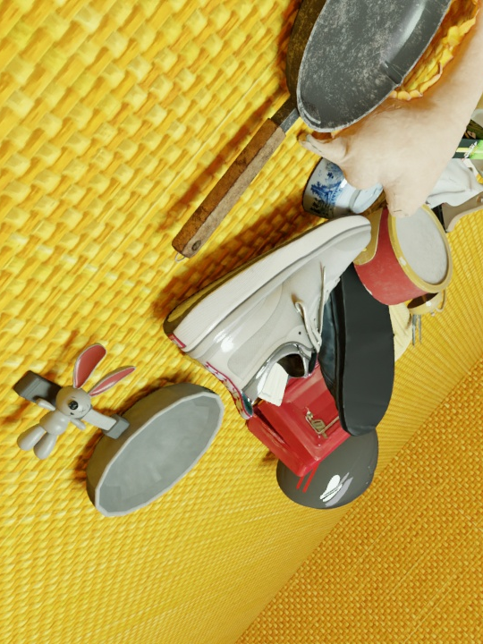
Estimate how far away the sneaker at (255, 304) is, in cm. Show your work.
Opposite edges: (210, 372), (369, 222)
Actual span parallel to the image plane: about 22.1 cm
Span in pixels = sqrt((369 - 210)^2 + (372 - 222)^2) = 219 px
Focal length: about 820 px
Depth = focal length * actual span / span in pixels = 820 * 22.1 / 219 = 82.7 cm
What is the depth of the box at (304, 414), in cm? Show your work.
Opposite edges: (248, 428), (321, 371)
Actual span parallel to the image plane: about 14.0 cm
Span in pixels = sqrt((321 - 248)^2 + (428 - 371)^2) = 93 px
Depth = focal length * actual span / span in pixels = 820 * 14.0 / 93 = 123.4 cm
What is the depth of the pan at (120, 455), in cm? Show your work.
Opposite edges: (16, 391), (222, 407)
Actual span parallel to the image plane: about 20.9 cm
Span in pixels = sqrt((222 - 16)^2 + (407 - 391)^2) = 207 px
Depth = focal length * actual span / span in pixels = 820 * 20.9 / 207 = 82.8 cm
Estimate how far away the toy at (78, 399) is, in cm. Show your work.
Opposite edges: (26, 371), (133, 371)
Actual span parallel to the image plane: about 8.9 cm
Span in pixels = 133 - 26 = 107 px
Depth = focal length * actual span / span in pixels = 820 * 8.9 / 107 = 68.2 cm
